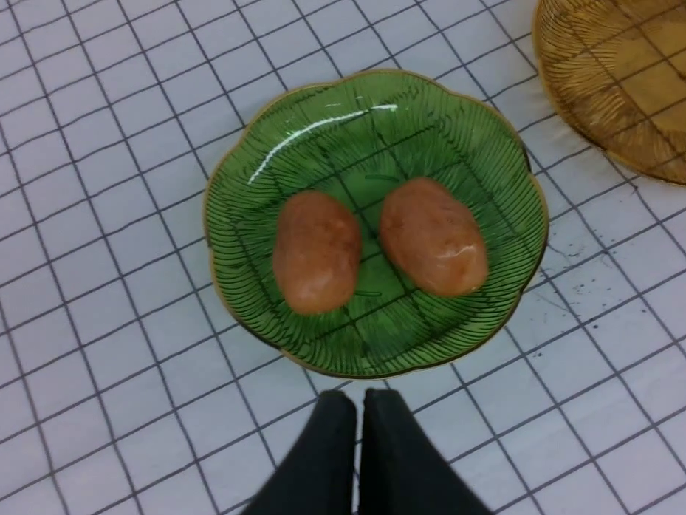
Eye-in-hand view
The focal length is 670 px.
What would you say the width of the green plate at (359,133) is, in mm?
241 mm

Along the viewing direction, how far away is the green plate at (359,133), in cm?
53.2 cm

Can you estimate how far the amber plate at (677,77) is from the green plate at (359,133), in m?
0.262 m

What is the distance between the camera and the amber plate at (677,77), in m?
0.543 m

